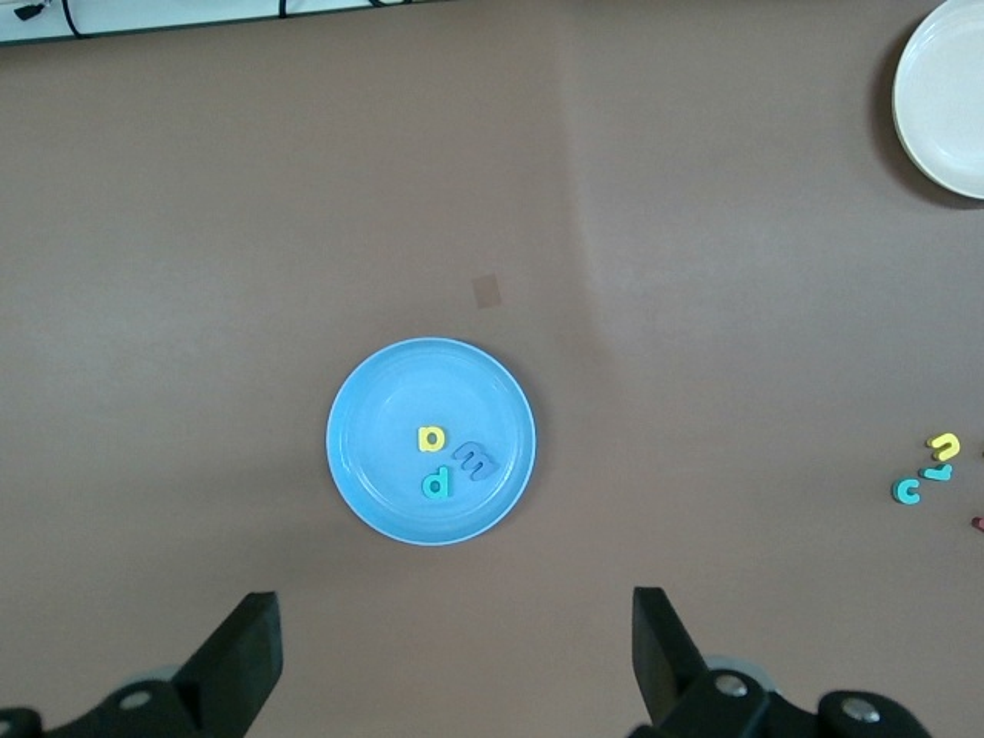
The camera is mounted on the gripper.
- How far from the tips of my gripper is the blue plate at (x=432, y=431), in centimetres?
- ~42.0 cm
